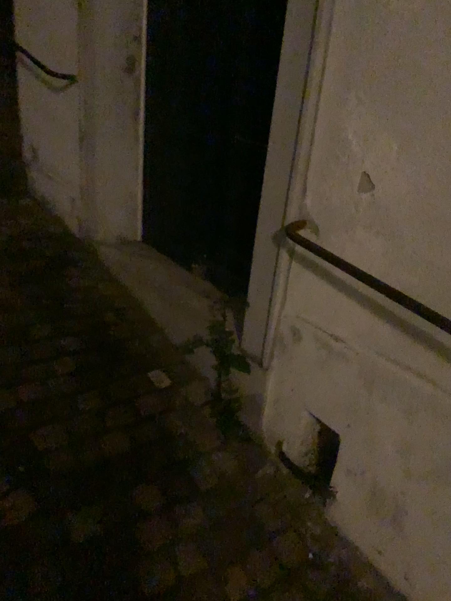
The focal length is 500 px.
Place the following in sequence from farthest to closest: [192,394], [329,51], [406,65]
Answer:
[192,394], [329,51], [406,65]

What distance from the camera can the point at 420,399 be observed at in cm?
118

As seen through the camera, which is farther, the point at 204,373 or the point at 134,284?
the point at 134,284

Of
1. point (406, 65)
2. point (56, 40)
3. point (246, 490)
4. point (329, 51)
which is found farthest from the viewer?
point (56, 40)

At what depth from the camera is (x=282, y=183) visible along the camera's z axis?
4.49ft

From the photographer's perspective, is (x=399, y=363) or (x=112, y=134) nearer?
(x=399, y=363)

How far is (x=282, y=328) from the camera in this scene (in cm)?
149

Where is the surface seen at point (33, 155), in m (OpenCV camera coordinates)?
(-1.10, -0.80, 2.88)

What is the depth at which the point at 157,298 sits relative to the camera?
202 centimetres

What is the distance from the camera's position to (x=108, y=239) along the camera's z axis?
247 cm

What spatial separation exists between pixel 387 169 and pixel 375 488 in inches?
31.8

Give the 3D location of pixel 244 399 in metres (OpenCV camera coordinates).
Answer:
(0.06, 0.35, 1.65)

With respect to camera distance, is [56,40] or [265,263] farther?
[56,40]

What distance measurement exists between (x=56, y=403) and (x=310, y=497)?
85cm

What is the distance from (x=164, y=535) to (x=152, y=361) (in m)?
0.70

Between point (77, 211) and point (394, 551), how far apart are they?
1.99m

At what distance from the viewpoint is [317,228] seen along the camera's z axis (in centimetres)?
133

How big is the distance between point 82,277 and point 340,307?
138 centimetres

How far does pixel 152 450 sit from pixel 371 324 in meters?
0.78

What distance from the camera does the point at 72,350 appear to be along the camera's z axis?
6.13ft

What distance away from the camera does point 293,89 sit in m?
1.25

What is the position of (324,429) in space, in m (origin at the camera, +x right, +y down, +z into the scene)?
(0.28, 0.39, 1.43)

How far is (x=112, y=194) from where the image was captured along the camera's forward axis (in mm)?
2398
